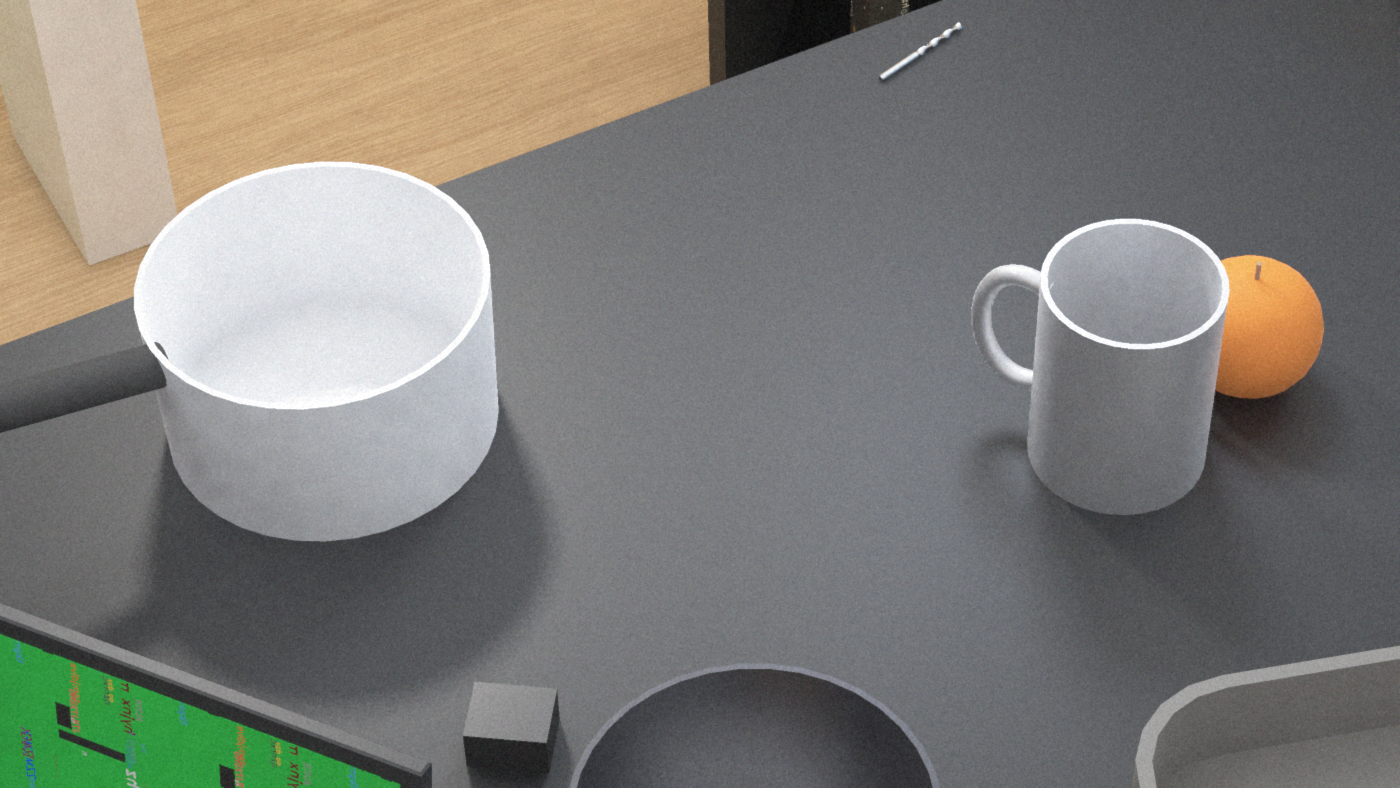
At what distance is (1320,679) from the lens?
1349mm

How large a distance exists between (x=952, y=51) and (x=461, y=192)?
292mm

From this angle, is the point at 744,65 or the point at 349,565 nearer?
the point at 349,565

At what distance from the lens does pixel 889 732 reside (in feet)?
4.400

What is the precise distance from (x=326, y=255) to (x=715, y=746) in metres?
0.361

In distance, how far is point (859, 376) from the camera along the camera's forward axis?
1.549 metres

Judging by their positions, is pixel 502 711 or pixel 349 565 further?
pixel 349 565

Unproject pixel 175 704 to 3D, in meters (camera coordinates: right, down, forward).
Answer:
(-0.202, 0.119, 1.182)

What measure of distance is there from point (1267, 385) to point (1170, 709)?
23.1cm

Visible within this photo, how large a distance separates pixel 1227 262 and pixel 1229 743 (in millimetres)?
263

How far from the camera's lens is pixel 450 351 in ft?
4.704

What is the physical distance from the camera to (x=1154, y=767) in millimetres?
1341

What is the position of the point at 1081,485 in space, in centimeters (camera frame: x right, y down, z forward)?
(18.3, 4.4, 147.4)

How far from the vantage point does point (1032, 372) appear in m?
1.504

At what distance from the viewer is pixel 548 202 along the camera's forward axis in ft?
5.396

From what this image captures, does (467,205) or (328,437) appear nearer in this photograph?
(328,437)

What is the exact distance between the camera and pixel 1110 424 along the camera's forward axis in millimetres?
1437

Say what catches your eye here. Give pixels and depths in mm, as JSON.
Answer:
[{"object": "block", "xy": [511, 727], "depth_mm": 1371}, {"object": "mug", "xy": [1108, 392], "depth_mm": 1423}]
